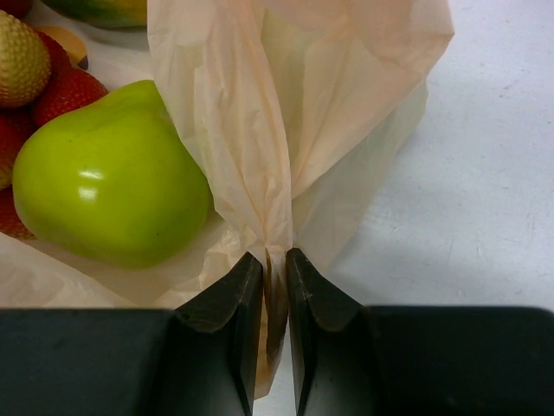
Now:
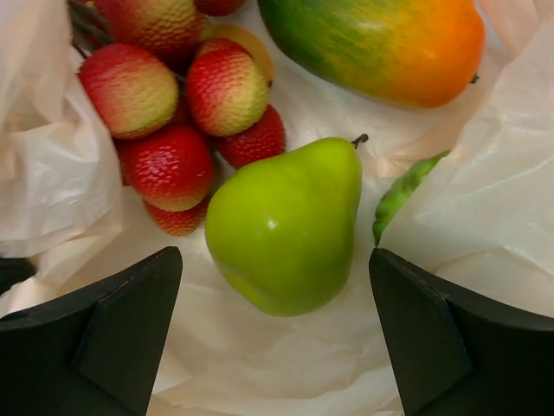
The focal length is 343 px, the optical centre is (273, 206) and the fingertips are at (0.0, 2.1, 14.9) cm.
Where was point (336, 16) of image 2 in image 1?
out of view
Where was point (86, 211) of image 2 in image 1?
out of view
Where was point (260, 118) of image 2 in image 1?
[47, 70]
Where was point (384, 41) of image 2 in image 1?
out of view
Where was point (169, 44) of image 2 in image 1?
out of view
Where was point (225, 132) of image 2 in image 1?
[20, 96]
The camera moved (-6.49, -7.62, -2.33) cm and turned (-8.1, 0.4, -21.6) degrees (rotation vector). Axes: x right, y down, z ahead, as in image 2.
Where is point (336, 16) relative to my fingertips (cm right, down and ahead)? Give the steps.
Match in image 1: out of view, so can't triangulate
Depth ~ 14.9 cm
Right of the camera = (x - centre x) * depth / focal length = (336 - 273) * 14.9 / 343 = 2.7 cm
Down from the camera = (y - centre y) * depth / focal length = (16 - 206) * 14.9 / 343 = -8.3 cm
Offset = (right, down, depth) - fingertips = (2.7, -8.3, 14.9) - (0.0, 2.1, 14.9) = (2.7, -10.4, 0.0) cm
Would closing now pinch that exact spot? no
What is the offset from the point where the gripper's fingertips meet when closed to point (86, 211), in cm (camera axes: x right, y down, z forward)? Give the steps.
Match in image 1: out of view, so can't triangulate
Depth ~ 13.2 cm
Right of the camera = (x - centre x) * depth / focal length = (86 - 273) * 13.2 / 343 = -7.2 cm
Down from the camera = (y - centre y) * depth / focal length = (211 - 206) * 13.2 / 343 = 0.2 cm
Offset = (right, down, depth) - fingertips = (-7.2, 0.2, 13.2) - (0.0, 2.1, 14.9) = (-7.2, -1.9, -1.7) cm
Would closing now pinch that exact spot? no
